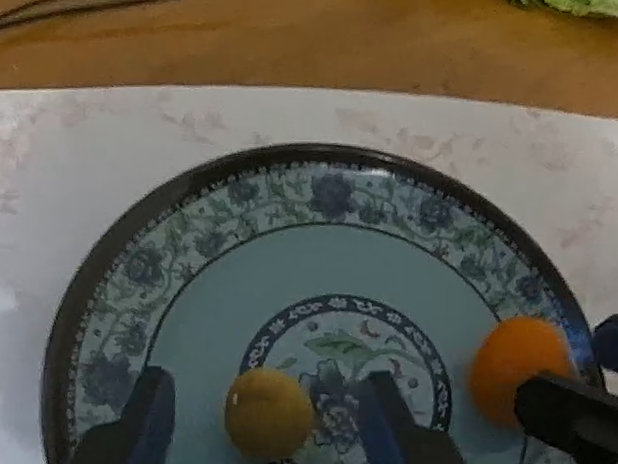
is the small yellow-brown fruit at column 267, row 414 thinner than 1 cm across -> no
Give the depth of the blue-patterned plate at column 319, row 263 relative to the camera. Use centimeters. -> 17.9
